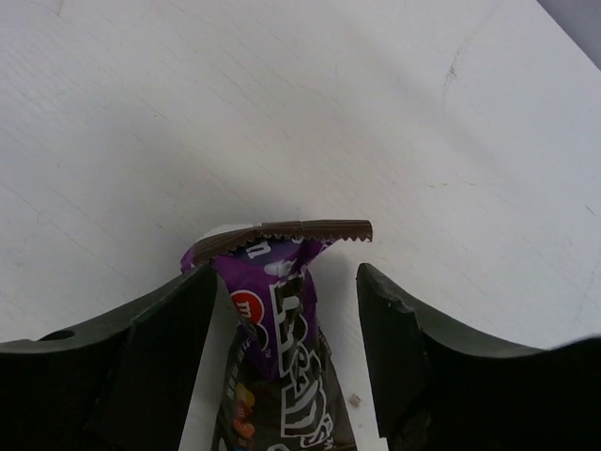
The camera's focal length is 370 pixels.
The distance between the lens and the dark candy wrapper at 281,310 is 4 inches.
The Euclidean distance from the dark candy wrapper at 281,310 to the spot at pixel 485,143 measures 5 inches.
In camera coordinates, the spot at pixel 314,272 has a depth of 6 inches.
